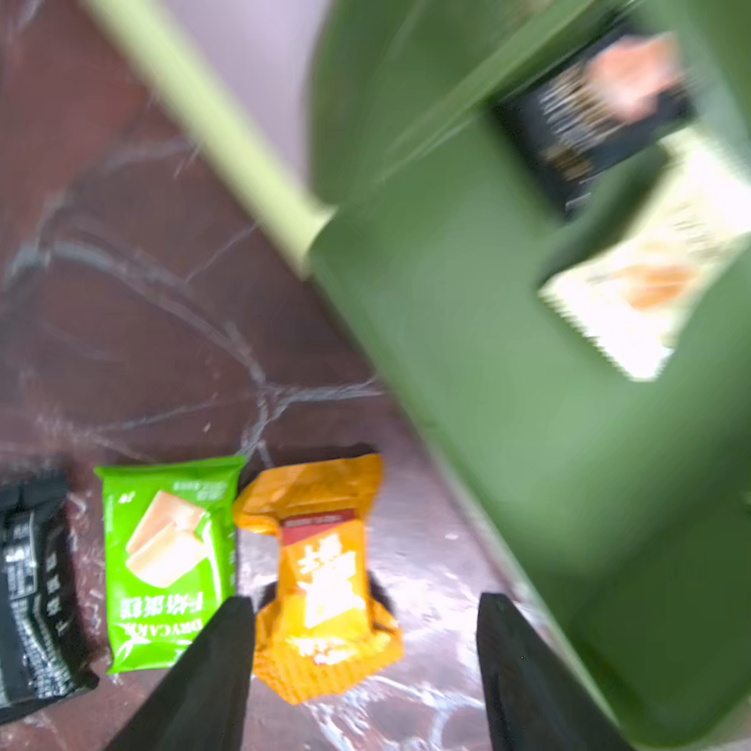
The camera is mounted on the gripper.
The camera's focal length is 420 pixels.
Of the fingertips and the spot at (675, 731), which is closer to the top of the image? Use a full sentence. The fingertips are nearer the top of the image than the spot at (675, 731).
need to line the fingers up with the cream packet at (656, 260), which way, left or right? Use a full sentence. Measured against the claw, the cream packet at (656, 260) lies right.
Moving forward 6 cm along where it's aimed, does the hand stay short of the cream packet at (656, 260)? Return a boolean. True
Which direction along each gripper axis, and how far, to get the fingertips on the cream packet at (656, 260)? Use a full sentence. Using the gripper's own axes, the move from the fingertips to the cream packet at (656, 260) is 11.7 cm to the right, 5.0 cm up and 10.7 cm forward.
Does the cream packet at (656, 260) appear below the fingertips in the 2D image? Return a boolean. False.
